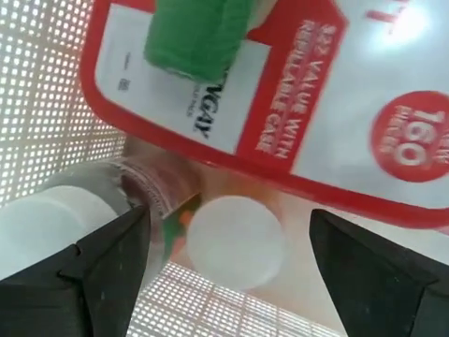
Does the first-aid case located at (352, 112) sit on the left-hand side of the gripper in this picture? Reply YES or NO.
NO

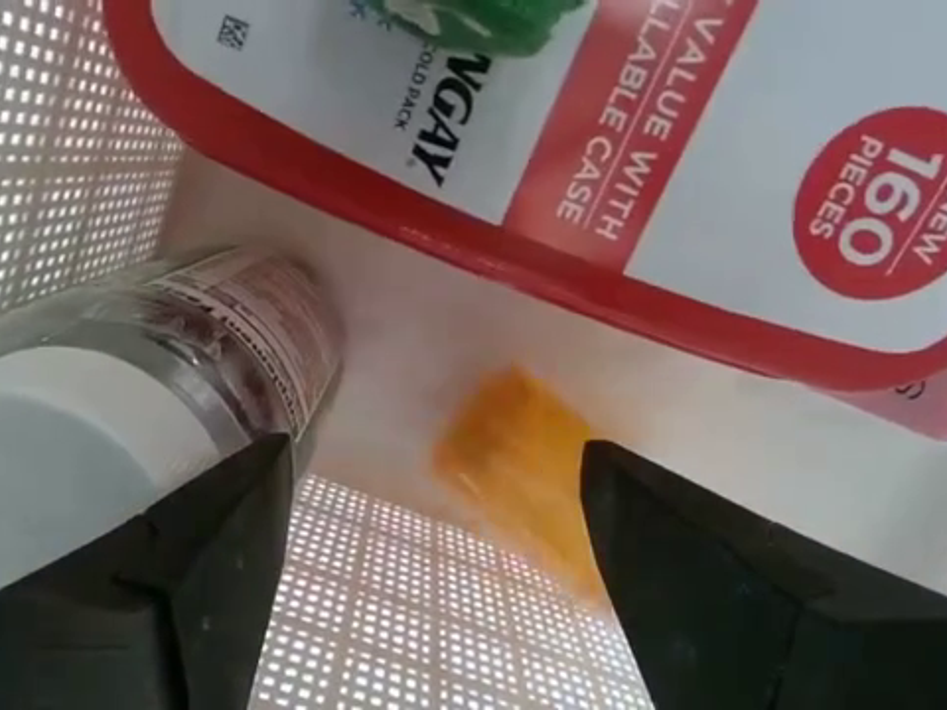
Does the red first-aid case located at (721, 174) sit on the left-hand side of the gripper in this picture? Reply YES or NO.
NO

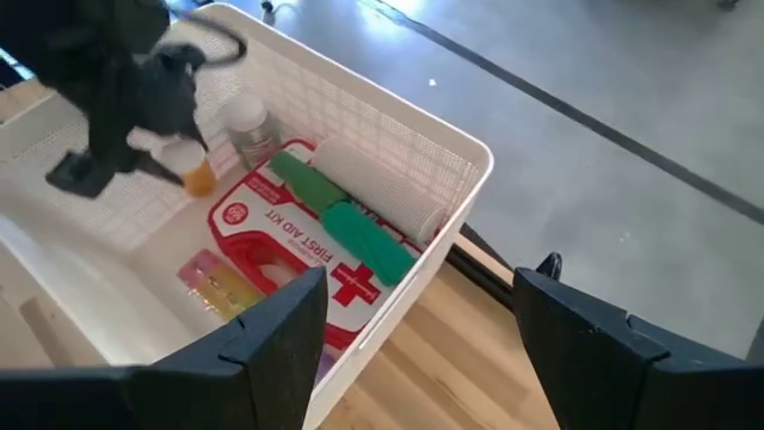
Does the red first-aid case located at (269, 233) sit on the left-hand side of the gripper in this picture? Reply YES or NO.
YES

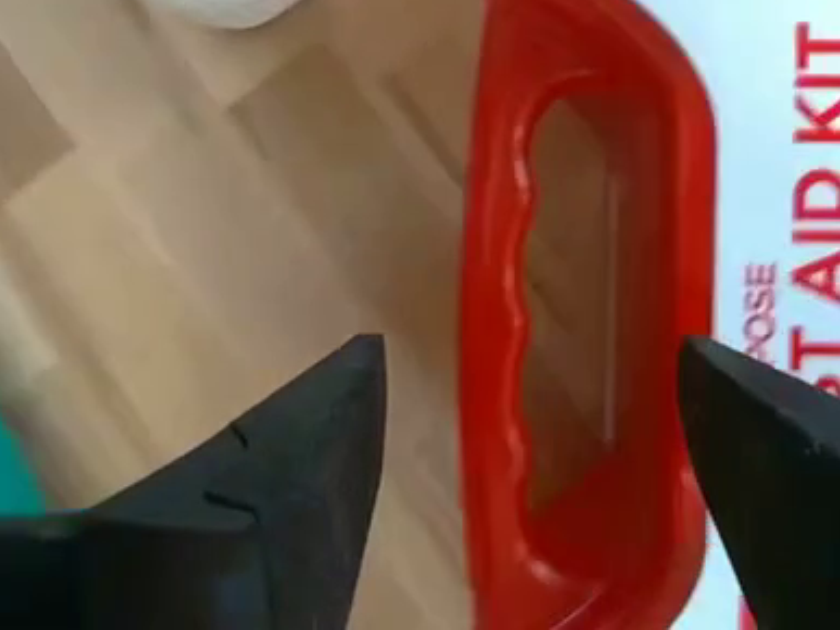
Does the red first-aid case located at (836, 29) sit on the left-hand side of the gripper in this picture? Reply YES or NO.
NO

